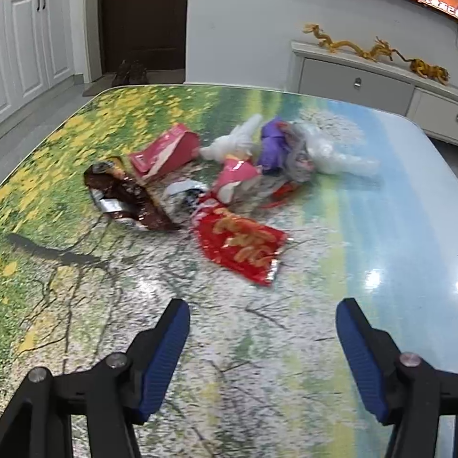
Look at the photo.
Question: How wide is the red wrapper at <245, 246>, for grasping purposes, in cm? Round it.
Answer: 4

Question: From where this photo was taken, how far away is the red wrapper at <245, 246>, in cm? Round it.
Answer: 20

Question: what length is the red wrapper at <245, 246>
(in cm) Round it.
Answer: 7

